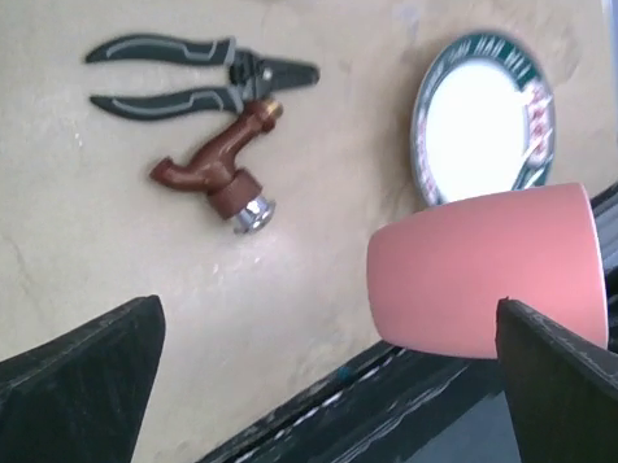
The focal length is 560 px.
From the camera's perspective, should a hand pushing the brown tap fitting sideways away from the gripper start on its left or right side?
right

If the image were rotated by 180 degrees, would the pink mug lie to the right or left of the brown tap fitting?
left

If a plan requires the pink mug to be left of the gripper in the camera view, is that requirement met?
no

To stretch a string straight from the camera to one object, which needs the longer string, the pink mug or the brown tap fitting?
the brown tap fitting

